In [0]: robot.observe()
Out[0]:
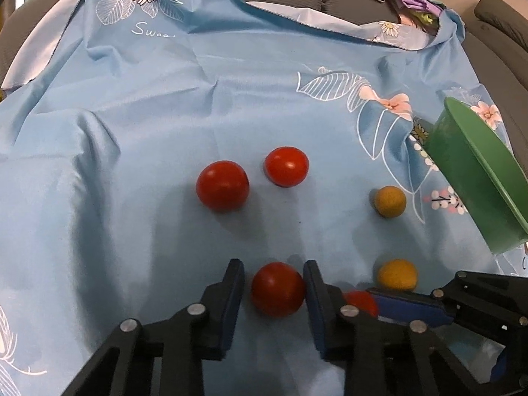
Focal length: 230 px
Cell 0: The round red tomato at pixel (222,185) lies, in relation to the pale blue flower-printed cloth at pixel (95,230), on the right side of it in the image.
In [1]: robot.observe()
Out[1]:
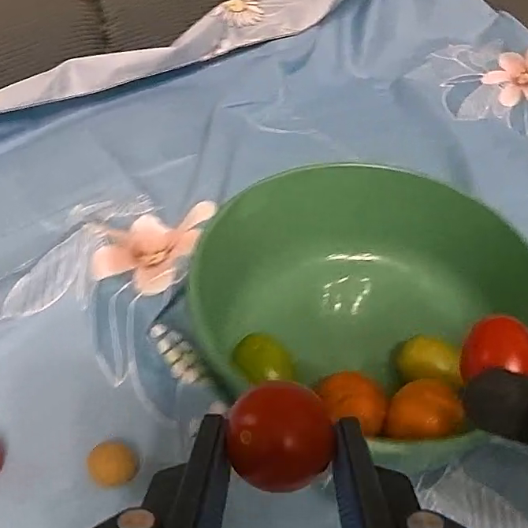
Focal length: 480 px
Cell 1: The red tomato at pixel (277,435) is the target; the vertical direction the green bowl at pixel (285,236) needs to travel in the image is down.
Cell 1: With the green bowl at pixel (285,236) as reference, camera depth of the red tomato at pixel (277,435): closer.
